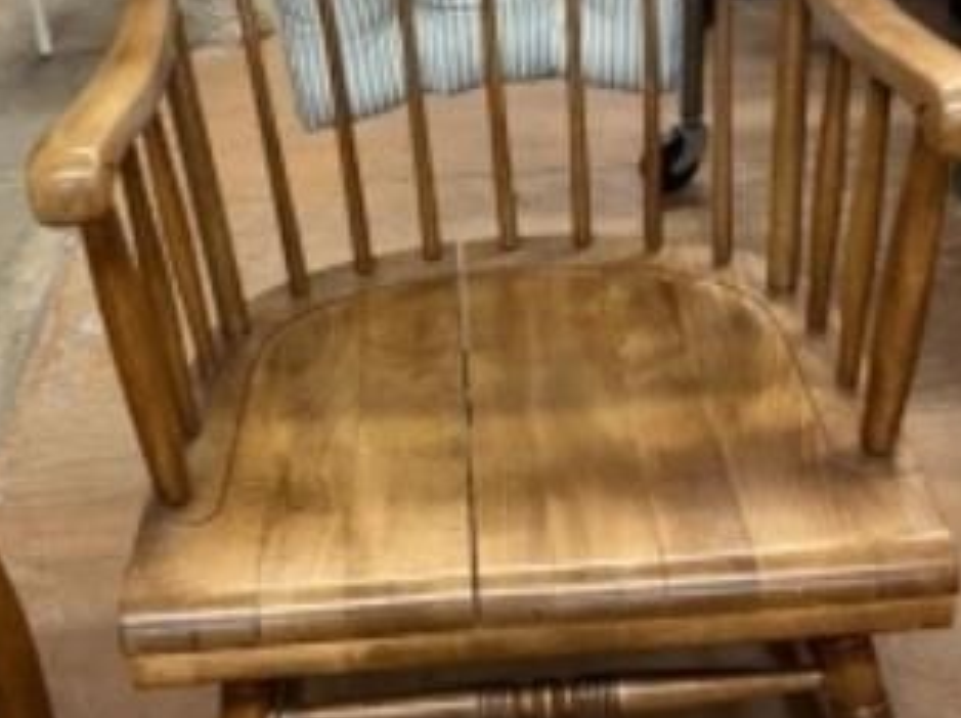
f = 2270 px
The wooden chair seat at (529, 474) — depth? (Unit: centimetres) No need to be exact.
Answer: 142 cm
